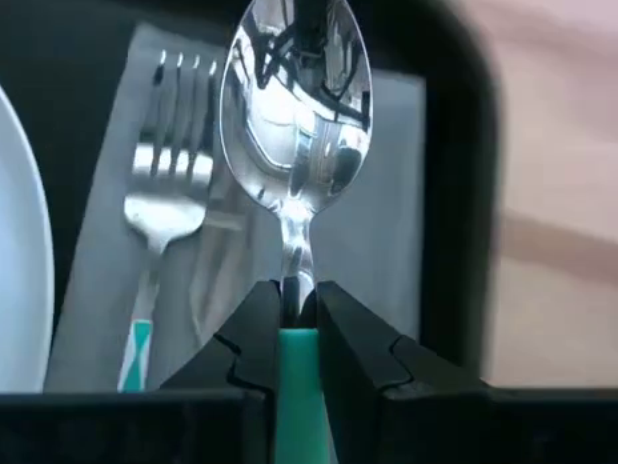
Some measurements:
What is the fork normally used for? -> It is used to pick up food when eating.
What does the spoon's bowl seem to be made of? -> Shiny metal
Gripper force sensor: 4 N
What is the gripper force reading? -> 4 N
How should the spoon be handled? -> Keep a firm grip on its handle so it doesn't slip or twist.
Given the fork at (160, 194) and the teal handle at (301, 394), return the one closer to the camera. -> The nearer one is the teal handle.
Relative to the camera, is the teal-handled spoon at (297, 114) nearer than the grey napkin at (386, 167)? True or false? -> true
